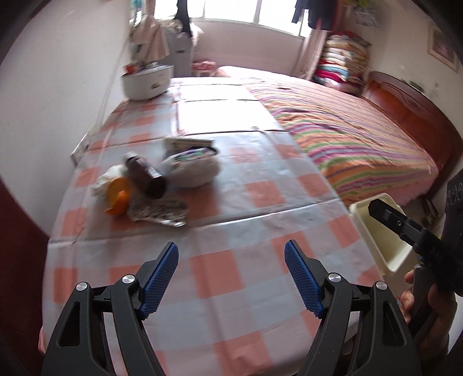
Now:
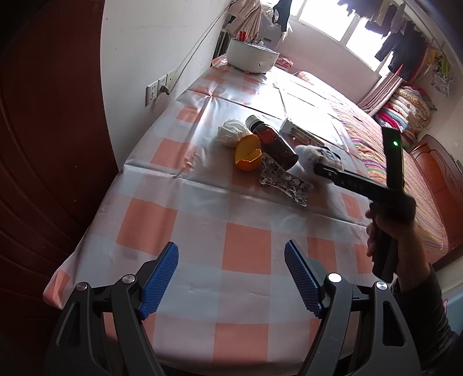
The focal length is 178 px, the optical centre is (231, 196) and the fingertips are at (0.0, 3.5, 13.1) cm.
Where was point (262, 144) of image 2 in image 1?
[133, 180]
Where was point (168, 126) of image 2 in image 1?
[69, 198]
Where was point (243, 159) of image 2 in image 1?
[108, 207]
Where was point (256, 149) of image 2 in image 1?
[120, 191]
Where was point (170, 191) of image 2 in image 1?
[72, 255]
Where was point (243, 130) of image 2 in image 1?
[108, 179]
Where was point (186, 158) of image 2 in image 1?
[80, 222]
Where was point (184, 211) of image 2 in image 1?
[81, 268]
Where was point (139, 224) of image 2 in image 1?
[61, 286]
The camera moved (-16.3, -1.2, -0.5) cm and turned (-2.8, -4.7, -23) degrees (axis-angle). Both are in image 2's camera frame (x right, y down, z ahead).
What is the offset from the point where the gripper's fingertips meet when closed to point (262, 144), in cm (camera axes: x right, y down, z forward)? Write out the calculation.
Match in image 1: (133, 180)
Lens distortion: too large to triangulate
Depth by eye ≈ 26.9 cm
Right of the camera ≈ 4.9 cm
Down from the camera ≈ -8.2 cm
Offset = (right, down, depth) - fingertips = (4.9, -8.2, 26.9) - (0.0, 3.5, 13.1) = (4.9, -11.7, 13.8) cm
Between the fingers? no
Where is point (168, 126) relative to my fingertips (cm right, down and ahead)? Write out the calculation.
Match in image 1: (69, 198)
Lens distortion: too large to triangulate
Depth by eye ≈ 26.1 cm
Right of the camera ≈ -10.3 cm
Down from the camera ≈ -11.4 cm
Offset = (right, down, depth) - fingertips = (-10.3, -11.4, 26.1) - (0.0, 3.5, 13.1) = (-10.3, -14.9, 13.0) cm
Between the fingers? no
